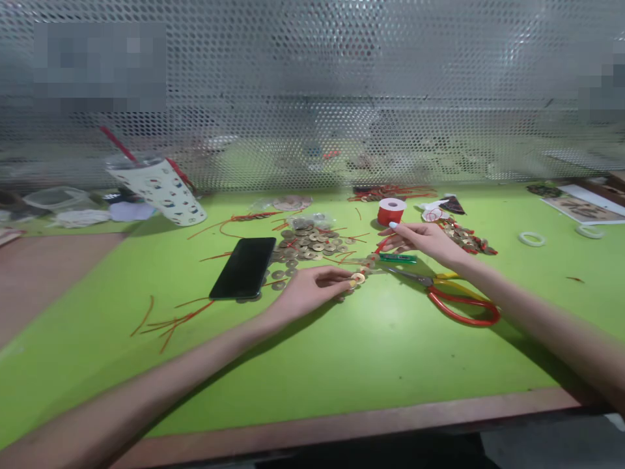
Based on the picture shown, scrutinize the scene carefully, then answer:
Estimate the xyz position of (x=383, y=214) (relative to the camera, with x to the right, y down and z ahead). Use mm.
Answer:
(162, -61, 439)

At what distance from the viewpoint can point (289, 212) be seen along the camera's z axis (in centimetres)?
53.3

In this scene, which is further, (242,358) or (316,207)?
(316,207)

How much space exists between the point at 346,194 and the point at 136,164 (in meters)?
0.424

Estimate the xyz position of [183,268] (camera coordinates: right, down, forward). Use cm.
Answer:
(-22.8, 8.1, 43.0)

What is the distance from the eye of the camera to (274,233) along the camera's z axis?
18.73 inches

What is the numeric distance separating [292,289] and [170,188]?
14.16 inches

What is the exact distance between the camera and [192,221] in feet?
1.728

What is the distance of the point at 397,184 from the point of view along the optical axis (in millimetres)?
594

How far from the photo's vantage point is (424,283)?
1.030 ft

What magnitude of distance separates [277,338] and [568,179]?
3.352 feet

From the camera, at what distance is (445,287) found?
0.988 feet

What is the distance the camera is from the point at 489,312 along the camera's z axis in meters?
0.270

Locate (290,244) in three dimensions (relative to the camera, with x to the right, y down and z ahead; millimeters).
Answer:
(-42, 25, 439)

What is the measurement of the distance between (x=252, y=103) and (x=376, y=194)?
825mm

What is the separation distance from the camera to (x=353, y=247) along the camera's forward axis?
16.21 inches

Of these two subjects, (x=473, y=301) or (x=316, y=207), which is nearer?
(x=473, y=301)

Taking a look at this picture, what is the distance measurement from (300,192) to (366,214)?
0.226 metres

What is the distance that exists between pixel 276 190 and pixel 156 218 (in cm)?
29.3

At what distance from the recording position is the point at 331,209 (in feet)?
1.729
